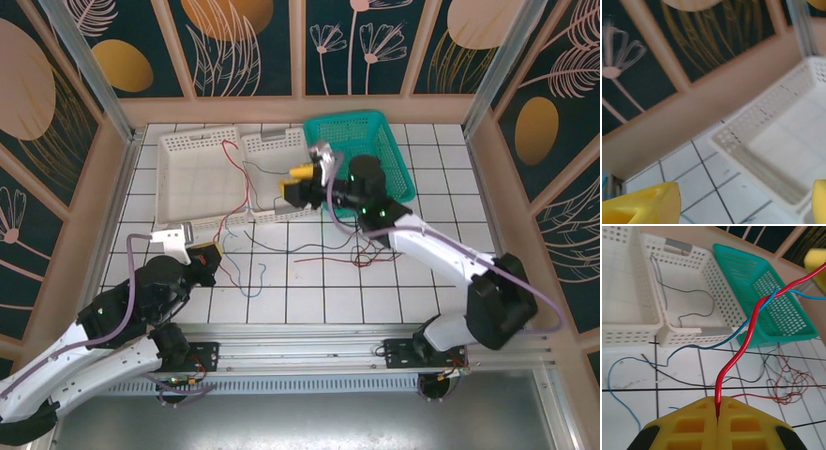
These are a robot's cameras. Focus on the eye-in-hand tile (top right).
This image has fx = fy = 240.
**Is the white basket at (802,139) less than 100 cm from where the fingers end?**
Yes.

